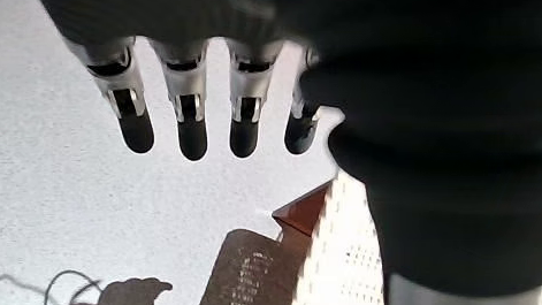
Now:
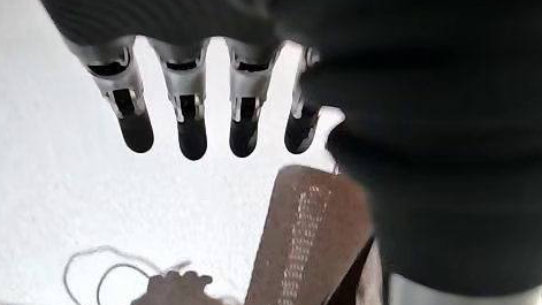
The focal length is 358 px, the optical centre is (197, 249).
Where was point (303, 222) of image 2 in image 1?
[243, 287]
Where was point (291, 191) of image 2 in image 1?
[236, 255]
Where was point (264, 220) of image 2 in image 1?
[206, 282]
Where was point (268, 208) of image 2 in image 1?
[212, 271]
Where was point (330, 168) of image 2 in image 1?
[275, 235]
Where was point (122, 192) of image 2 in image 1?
[68, 241]
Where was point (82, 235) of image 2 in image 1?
[19, 282]
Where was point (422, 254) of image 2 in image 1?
on the gripper
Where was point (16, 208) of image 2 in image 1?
out of view
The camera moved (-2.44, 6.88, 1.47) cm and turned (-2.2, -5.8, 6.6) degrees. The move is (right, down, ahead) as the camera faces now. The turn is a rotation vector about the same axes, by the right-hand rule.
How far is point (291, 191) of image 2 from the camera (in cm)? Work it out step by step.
Match in image 1: (236, 255)
Lens distortion: small
With the camera's turn undone = (236, 255) rotated by (2.2, 5.8, -6.6) degrees = (273, 235)
Parallax in y = 235 - 191 = 44 px
Pixels from centre = 235 - 249 = -14 px
Depth = (focal length · move down - pixels from centre · move ahead) / parallax = (358 · 6.88 - (-14) · 1.47) / 44 = (2463.04 - (-20.58)) / 44 = 2483.62 / 44 = 56.4 cm
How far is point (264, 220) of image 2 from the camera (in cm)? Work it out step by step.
Match in image 1: (206, 282)
Lens distortion: small
With the camera's turn undone = (206, 282) rotated by (2.2, 5.8, -6.6) degrees = (245, 265)
Parallax in y = 265 - 220 = 45 px
Pixels from centre = 265 - 249 = 16 px
Depth = (focal length · move down - pixels from centre · move ahead) / parallax = (358 · 6.88 - 16 · 1.47) / 45 = (2463.04 - 23.52) / 45 = 2439.52 / 45 = 54.2 cm
